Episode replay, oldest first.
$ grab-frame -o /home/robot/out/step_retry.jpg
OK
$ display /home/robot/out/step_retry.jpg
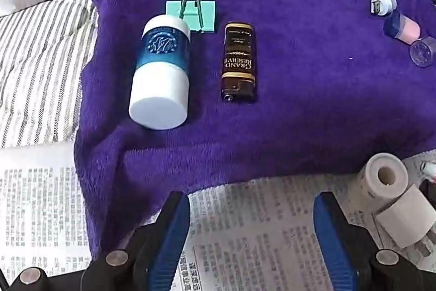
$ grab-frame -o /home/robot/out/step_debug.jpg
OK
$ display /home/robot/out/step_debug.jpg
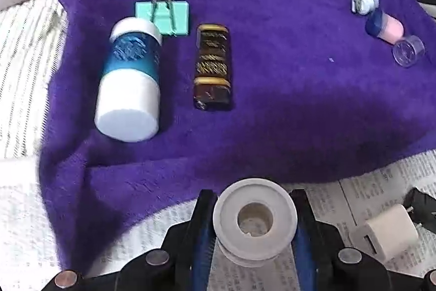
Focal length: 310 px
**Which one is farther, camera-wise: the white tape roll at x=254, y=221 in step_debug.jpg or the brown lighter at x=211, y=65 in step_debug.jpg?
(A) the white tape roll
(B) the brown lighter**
(B)

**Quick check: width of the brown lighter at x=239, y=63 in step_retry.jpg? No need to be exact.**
1 inch

